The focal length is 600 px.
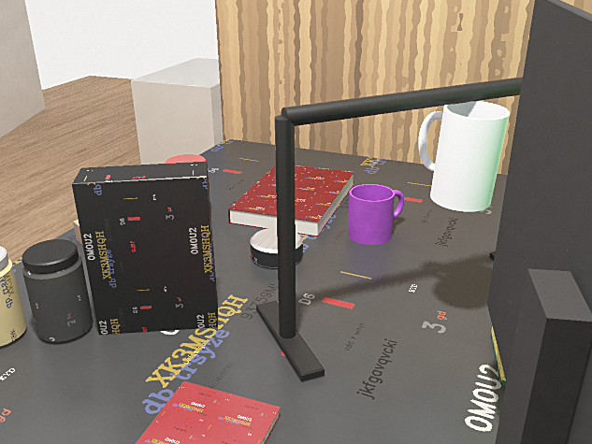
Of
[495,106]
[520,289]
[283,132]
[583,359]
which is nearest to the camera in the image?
[583,359]

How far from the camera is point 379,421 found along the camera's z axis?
2.149ft

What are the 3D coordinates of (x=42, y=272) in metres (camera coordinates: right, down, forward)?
(-0.314, 0.063, 0.724)

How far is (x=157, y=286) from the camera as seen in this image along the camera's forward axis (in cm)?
76.8

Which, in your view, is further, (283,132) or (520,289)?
(283,132)

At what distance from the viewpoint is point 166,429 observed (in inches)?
24.54

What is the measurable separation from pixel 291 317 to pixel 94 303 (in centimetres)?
25.7

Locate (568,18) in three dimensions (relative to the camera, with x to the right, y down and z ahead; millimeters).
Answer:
(189, -142, 433)

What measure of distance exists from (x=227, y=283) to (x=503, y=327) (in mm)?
443

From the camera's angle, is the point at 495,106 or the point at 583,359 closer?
the point at 583,359

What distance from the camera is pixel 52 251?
0.746 metres

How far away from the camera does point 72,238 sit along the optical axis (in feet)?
3.424

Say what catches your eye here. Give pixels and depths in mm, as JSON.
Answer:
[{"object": "box", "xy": [148, 246], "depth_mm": 741}, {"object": "mug", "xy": [465, 153], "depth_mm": 695}]

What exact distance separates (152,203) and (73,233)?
418 mm

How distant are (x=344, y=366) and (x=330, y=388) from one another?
43mm

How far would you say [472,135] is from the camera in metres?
0.683

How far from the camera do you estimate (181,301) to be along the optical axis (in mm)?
782

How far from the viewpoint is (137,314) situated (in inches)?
30.79
